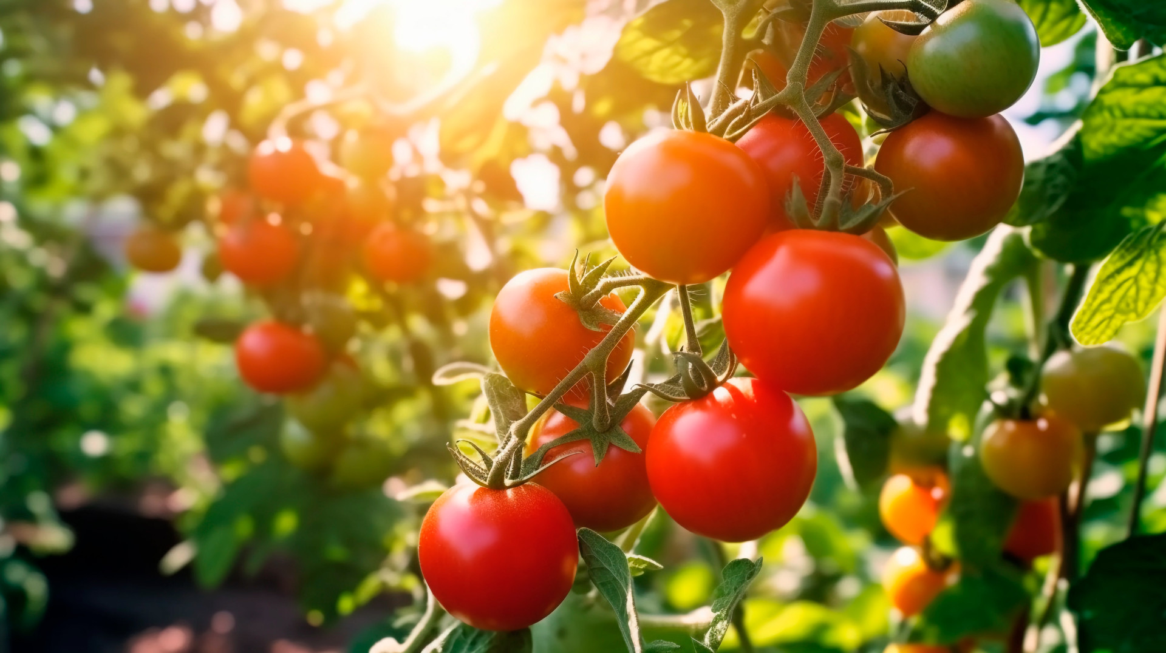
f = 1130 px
breadth of the unripe green tomato at 1093,386: 1.7 inches
breadth of the tomato at 813,311: 2.0 inches
farther from viewpoint the tomato at 813,311 vs the tomato leaf at 965,338: the tomato leaf
depth of the unripe green tomato at 1093,386: 18.9 inches
